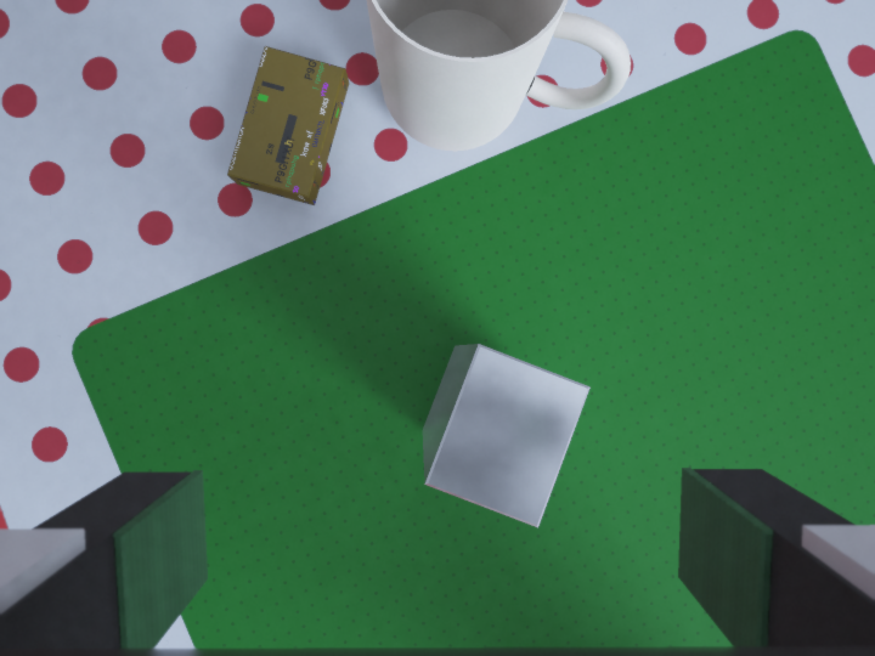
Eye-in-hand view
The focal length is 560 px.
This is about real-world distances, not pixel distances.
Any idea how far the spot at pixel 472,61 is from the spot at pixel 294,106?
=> Approximately 11.8cm
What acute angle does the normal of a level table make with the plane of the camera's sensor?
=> Approximately 87 degrees
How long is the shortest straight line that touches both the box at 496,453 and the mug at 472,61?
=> Approximately 10.6cm
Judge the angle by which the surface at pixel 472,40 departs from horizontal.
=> Approximately 0 degrees
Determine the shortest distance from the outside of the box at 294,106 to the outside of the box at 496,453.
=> Approximately 10.8cm
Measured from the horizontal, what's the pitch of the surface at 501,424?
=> Approximately 0 degrees
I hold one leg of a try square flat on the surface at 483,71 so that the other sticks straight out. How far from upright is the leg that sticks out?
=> Approximately 90 degrees
